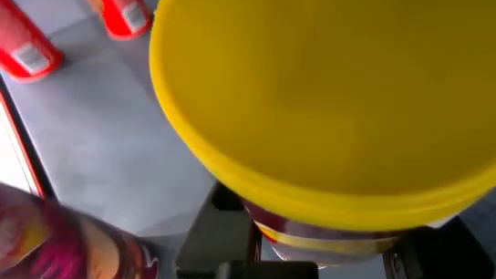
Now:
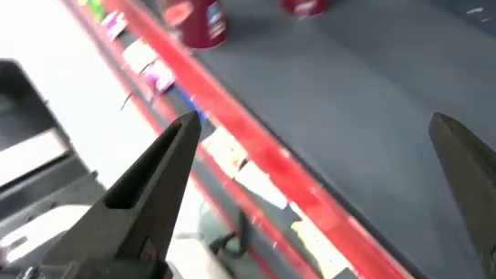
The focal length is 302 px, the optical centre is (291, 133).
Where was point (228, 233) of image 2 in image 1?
out of view
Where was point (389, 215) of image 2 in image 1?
out of view
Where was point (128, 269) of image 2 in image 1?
on the gripper
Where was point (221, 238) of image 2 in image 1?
out of view
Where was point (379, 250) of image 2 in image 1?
out of view
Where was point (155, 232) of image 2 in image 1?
on the gripper
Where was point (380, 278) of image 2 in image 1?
out of view
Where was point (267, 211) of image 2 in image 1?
out of view
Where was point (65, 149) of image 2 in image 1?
out of view
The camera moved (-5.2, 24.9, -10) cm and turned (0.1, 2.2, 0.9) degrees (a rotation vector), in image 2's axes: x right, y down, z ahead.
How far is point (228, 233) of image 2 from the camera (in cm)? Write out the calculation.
Match in image 1: out of view, so can't triangulate
Depth ≈ 107.8 cm
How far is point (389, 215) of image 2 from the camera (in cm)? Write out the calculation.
Match in image 1: out of view, so can't triangulate
Depth ≈ 24.1 cm
